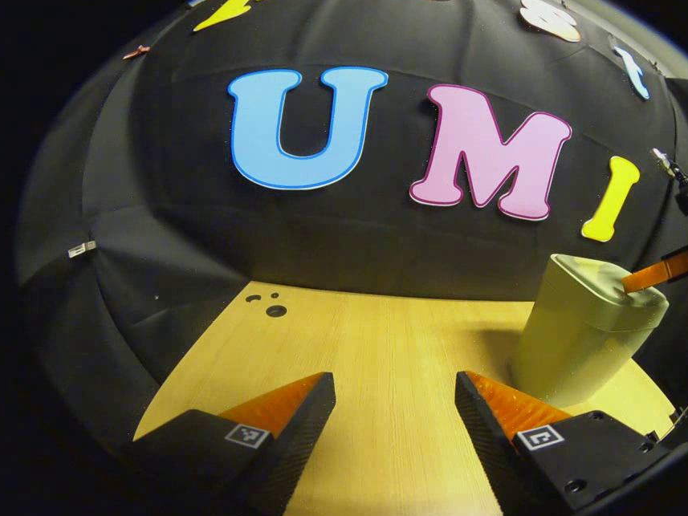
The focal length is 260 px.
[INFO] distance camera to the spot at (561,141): 360 mm.
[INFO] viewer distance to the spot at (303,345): 521 mm.
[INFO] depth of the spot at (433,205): 510 mm.
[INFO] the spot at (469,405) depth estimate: 100 mm.
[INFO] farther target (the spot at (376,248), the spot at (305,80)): The spot at (376,248).
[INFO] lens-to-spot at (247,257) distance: 637 mm.
